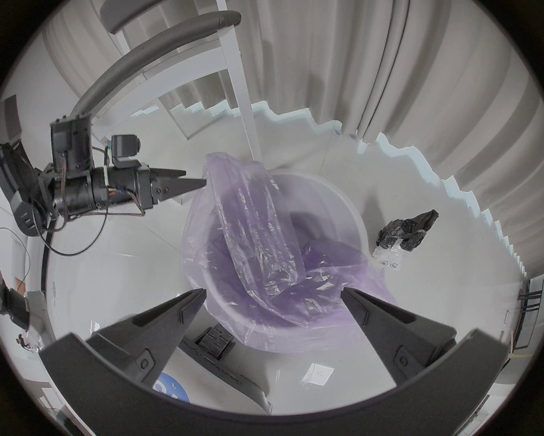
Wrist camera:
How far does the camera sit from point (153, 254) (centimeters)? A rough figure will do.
45
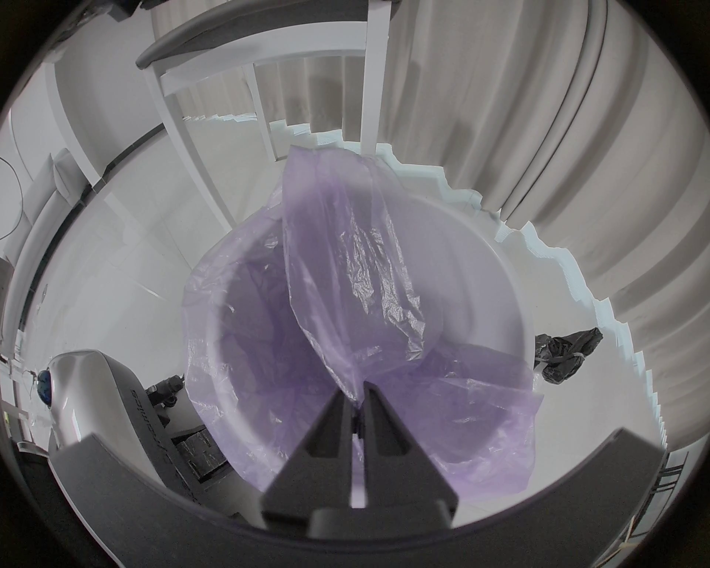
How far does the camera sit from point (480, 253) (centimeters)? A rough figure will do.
15
